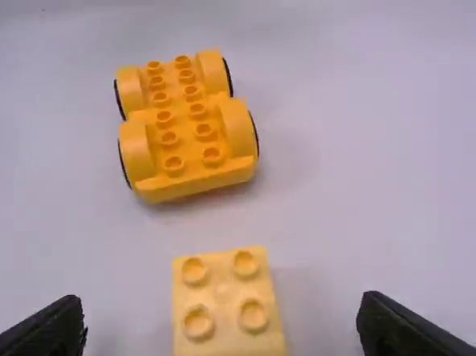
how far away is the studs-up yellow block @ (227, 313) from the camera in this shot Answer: From the lens, the studs-up yellow block @ (227, 313) is about 9.6 cm away.
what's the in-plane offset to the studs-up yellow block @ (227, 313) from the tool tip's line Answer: Pointing the fingers straight at the studs-up yellow block @ (227, 313) calls for a shift of 0.2 cm right and 0.2 cm down.
